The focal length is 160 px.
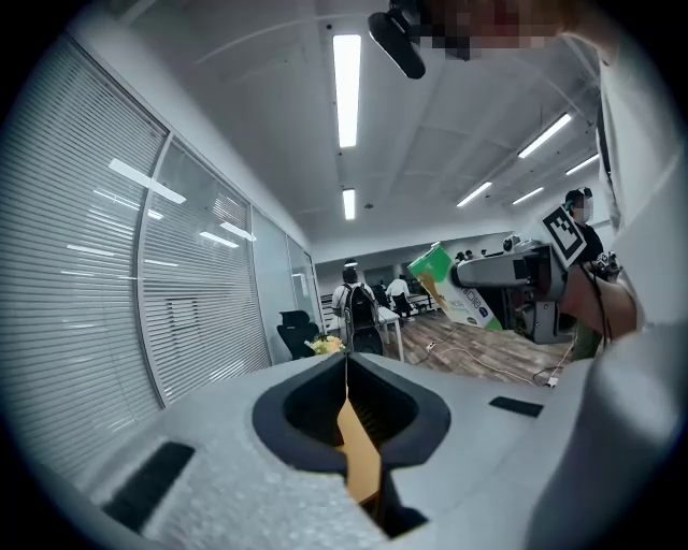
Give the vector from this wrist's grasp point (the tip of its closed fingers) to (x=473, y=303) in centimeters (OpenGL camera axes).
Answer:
(12.9, 2.2, -3.5)

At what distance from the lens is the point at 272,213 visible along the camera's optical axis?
225.3 centimetres

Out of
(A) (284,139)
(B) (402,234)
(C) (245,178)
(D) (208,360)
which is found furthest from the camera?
(B) (402,234)

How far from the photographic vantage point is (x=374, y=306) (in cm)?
191.6

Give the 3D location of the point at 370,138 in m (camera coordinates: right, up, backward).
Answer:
(0.453, 2.409, -2.353)

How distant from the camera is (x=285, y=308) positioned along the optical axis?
2205 millimetres

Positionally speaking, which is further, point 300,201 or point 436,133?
point 300,201

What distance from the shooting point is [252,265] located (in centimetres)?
152.6

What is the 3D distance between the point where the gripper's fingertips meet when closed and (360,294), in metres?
1.792

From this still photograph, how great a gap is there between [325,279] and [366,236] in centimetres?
192.9

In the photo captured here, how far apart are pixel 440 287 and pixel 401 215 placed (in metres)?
5.207

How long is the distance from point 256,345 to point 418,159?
4337 mm

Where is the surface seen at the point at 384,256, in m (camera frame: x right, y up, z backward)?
(1.308, 0.589, -5.245)

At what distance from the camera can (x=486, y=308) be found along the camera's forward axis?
14.2cm

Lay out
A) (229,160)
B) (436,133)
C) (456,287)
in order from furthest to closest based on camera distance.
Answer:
(436,133) > (229,160) > (456,287)

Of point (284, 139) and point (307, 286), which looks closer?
point (284, 139)

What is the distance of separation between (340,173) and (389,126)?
4.599ft

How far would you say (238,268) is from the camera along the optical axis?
1.289 m

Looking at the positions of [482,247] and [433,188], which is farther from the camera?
[482,247]

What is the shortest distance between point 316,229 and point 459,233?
468.9cm

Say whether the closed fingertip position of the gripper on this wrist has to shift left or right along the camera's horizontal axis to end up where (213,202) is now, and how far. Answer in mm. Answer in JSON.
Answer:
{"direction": "left", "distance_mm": 1043}

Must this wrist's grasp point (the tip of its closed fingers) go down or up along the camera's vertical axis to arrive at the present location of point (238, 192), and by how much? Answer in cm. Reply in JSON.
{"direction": "up", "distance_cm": 87.0}

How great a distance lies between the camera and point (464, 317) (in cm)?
16.4

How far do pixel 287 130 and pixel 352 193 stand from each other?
4.850ft

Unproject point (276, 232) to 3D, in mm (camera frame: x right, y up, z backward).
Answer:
(-1040, 637, -2341)

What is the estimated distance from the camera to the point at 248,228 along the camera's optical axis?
5.070 ft

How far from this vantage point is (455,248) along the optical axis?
16.507 feet
